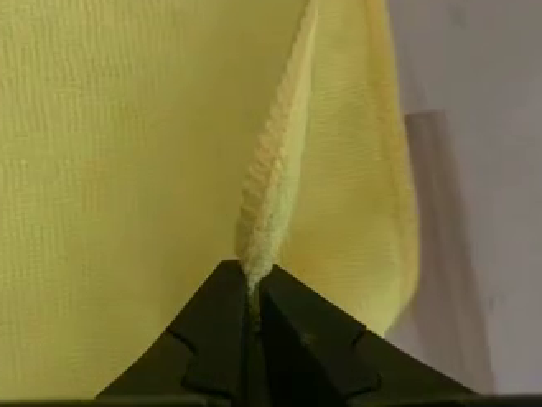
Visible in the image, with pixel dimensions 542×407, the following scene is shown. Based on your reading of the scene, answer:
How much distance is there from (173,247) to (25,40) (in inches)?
2.65

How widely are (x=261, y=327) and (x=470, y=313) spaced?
0.085m

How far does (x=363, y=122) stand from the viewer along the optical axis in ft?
0.472

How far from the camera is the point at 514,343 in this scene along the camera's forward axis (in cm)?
16.1

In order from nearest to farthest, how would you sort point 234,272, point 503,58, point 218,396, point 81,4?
point 218,396 → point 234,272 → point 81,4 → point 503,58

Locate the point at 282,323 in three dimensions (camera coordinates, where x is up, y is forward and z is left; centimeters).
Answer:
(-1.8, 8.3, -0.2)

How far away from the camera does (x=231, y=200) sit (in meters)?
0.142

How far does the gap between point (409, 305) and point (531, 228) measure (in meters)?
0.041

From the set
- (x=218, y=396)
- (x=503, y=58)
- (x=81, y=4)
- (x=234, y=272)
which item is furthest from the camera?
(x=503, y=58)

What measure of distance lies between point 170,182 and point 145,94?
24 mm

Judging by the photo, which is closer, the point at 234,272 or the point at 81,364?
the point at 234,272

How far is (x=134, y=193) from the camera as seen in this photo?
5.52 inches

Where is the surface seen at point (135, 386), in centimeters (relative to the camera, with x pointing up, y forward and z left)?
(-2.1, 5.9, 1.5)

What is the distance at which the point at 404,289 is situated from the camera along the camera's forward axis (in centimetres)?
15.0

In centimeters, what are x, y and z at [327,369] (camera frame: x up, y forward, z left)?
(-2.1, 6.8, -0.7)

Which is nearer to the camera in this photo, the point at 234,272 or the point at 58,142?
the point at 234,272

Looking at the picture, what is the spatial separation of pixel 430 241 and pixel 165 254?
0.244 ft

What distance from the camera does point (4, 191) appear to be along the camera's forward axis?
0.439ft

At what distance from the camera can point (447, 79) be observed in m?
0.154

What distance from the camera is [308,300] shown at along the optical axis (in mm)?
88

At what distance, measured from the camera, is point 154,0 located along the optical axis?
5.40 inches

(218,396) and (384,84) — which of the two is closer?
(218,396)

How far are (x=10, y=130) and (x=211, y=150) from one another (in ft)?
0.175
